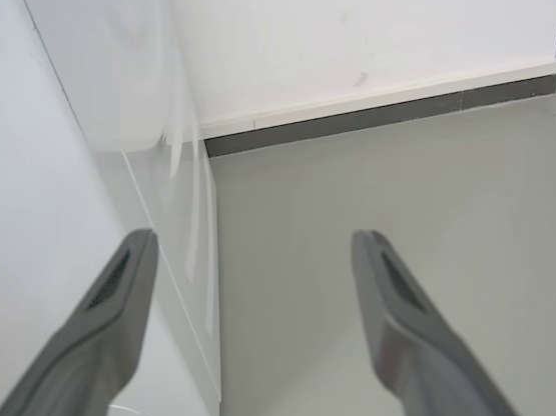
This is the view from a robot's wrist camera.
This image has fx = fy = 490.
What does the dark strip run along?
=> The dark strip runs along the bottom of the pale wall, next to the grey floor.
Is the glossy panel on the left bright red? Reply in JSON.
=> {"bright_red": false, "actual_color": "white"}
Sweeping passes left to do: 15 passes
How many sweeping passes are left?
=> 15 passes
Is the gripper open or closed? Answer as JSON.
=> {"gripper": "open"}
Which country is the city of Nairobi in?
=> Kenya
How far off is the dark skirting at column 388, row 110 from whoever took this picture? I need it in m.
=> I'd say 0.965 m.
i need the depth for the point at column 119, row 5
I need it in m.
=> 0.422 m or so.
